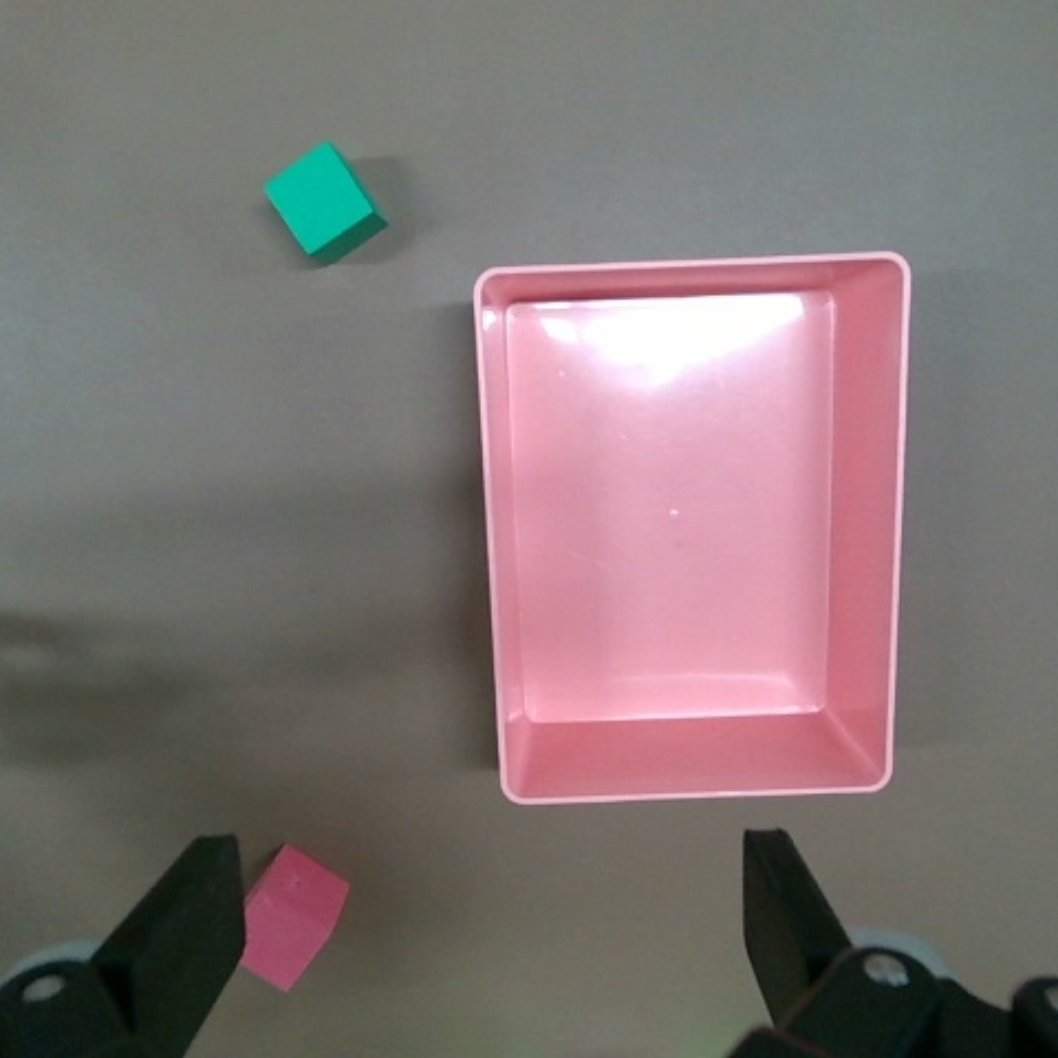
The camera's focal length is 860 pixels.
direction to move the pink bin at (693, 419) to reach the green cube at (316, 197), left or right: left
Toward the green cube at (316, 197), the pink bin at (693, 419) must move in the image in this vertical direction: up.
